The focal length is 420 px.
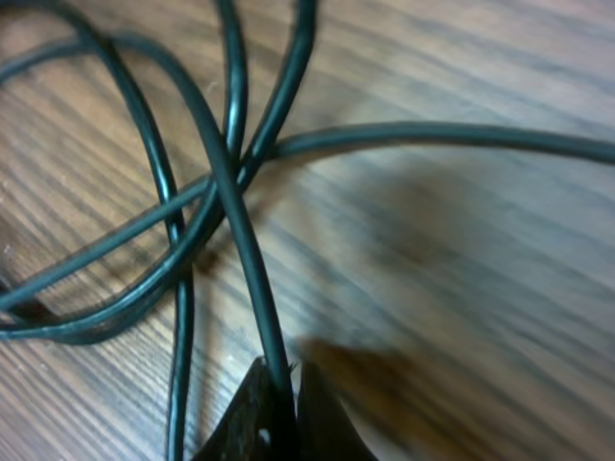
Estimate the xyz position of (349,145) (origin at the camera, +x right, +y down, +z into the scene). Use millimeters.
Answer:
(11, -22, 108)

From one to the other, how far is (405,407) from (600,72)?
9.1cm

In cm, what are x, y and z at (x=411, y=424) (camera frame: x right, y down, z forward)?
(2.6, 4.8, 10.4)

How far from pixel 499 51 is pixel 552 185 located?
3.4cm

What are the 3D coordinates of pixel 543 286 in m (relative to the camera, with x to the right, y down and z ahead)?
(0.055, 0.013, 0.097)

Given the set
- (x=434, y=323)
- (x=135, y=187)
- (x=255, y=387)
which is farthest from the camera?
(x=135, y=187)

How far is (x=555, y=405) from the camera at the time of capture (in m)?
0.096

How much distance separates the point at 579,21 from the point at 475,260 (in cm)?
6.0

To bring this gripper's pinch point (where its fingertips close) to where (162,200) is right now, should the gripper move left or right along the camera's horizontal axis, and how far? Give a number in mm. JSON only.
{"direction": "left", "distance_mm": 38}

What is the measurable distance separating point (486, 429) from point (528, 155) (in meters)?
0.066

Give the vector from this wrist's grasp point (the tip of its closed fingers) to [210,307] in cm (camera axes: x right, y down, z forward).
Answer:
(-2.4, -1.3, 2.2)

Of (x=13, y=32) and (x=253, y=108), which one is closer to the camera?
(x=253, y=108)

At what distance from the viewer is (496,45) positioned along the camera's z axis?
0.100 meters

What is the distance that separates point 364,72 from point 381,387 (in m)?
0.081

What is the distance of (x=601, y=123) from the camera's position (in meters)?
0.095

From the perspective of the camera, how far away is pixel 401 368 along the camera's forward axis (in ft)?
0.342

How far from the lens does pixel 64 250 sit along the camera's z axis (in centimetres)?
12.9

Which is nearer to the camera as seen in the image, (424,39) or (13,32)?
(424,39)

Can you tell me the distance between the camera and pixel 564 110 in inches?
3.80

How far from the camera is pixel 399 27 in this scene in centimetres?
10.5

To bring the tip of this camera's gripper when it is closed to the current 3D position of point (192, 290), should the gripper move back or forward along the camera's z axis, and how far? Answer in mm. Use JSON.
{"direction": "forward", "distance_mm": 22}

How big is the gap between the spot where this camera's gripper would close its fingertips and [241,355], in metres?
0.025

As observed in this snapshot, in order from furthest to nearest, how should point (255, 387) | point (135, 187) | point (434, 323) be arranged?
point (135, 187), point (434, 323), point (255, 387)

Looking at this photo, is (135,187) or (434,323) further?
(135,187)

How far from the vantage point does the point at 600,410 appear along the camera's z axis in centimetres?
9.4

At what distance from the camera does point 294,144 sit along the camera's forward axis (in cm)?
11.1

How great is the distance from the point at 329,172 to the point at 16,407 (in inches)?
5.04
